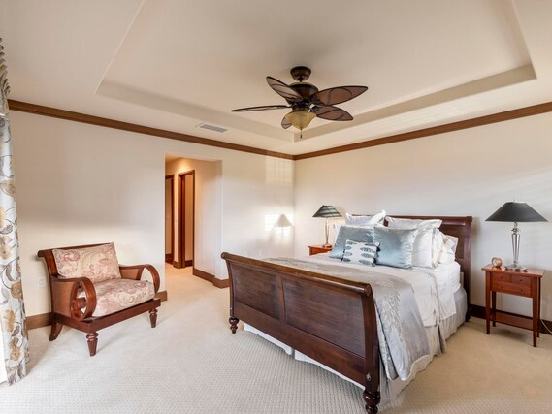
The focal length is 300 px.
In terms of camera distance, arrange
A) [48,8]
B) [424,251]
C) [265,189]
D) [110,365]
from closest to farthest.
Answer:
[48,8] → [110,365] → [424,251] → [265,189]

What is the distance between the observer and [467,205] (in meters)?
3.81

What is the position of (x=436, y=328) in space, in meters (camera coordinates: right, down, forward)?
(1.48, 1.12, 2.75)

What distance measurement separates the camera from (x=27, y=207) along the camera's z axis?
3519mm

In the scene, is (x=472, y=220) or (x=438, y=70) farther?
(x=472, y=220)

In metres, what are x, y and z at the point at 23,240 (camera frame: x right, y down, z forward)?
(-2.81, 0.38, 3.49)

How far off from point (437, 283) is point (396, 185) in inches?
78.9

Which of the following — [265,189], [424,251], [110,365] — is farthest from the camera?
[265,189]

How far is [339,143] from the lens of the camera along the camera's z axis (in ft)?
17.2

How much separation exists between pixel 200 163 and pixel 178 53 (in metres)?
3.37

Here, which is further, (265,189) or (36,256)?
(265,189)

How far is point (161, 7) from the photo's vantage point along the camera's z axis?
6.69 ft

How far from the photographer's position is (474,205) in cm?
374

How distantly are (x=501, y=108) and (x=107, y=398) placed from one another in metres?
4.70

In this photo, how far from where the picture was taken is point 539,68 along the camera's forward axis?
8.00 feet

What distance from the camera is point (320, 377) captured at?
2466mm

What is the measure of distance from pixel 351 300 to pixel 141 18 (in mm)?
2483

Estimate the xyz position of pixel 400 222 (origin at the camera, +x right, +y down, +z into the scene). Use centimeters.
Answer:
(163, 20, 391)

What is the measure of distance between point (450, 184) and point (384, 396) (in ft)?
9.66

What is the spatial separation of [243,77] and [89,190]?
2465mm

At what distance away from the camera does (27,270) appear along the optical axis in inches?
138

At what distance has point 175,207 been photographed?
719 cm

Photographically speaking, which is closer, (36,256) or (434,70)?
(434,70)
